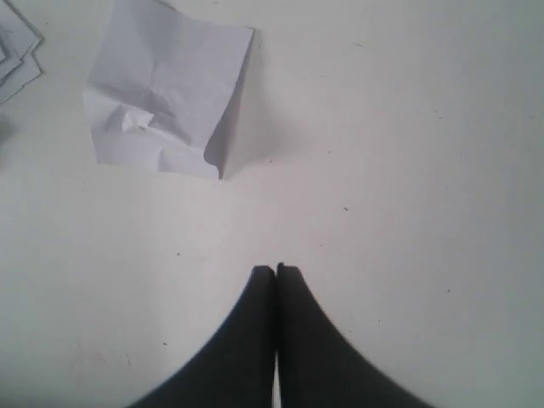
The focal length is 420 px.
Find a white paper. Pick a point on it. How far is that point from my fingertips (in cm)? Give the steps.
Where the fingertips would meet: pixel (276, 296), depth ≈ 12.0 cm
White paper: pixel (165, 72), depth ≈ 31.9 cm
Ahead = object depth - fingertip depth = 31.9 - 12.0 = 19.9 cm
Right of the fingertips ≈ -8.2 cm
Down from the fingertips ≈ -11.7 cm
Straight-line distance = √(ahead² + right² + down²) = √(19.9² + (-8.2)² + (-11.7)²) = 24.5 cm
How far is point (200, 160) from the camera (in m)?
0.312
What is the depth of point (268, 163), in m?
0.327
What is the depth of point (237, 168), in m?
0.331
